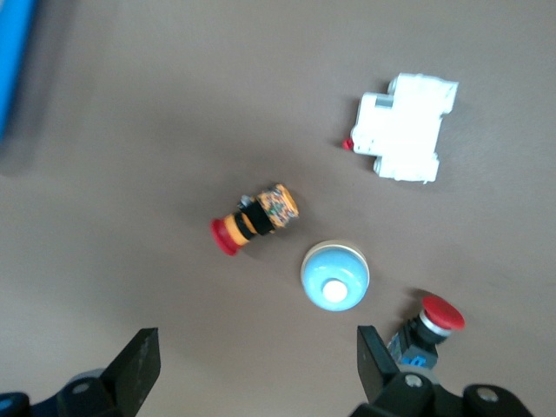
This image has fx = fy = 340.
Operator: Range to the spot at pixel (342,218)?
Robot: 31.3 centimetres
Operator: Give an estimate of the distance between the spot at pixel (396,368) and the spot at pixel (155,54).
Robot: 31.3 centimetres
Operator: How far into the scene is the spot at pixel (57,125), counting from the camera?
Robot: 33.5 centimetres
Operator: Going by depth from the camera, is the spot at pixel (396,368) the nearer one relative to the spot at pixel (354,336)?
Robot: Yes
